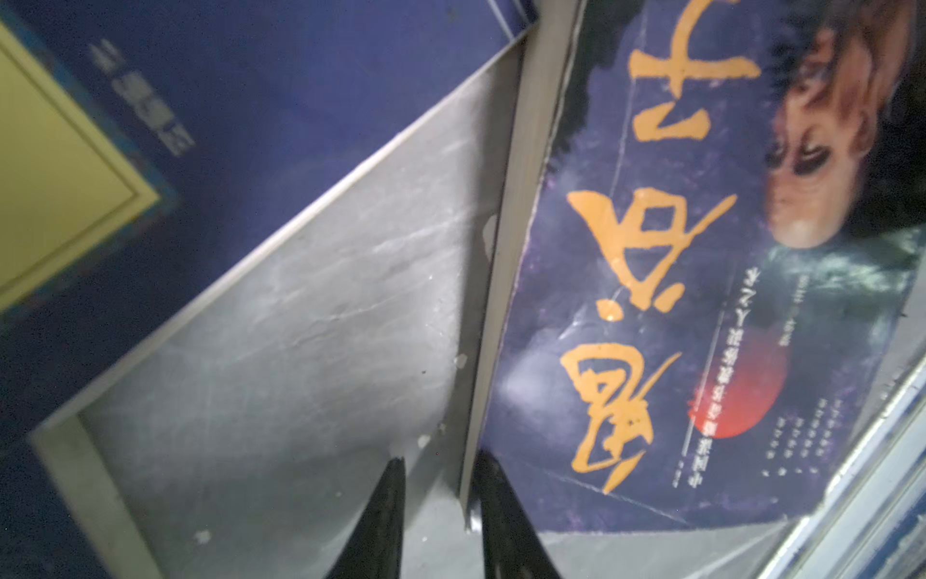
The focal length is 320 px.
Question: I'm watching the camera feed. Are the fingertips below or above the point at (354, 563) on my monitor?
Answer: Above.

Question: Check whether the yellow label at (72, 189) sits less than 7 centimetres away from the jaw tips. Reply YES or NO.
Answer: NO.

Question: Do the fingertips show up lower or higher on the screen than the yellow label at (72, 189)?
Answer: Lower.

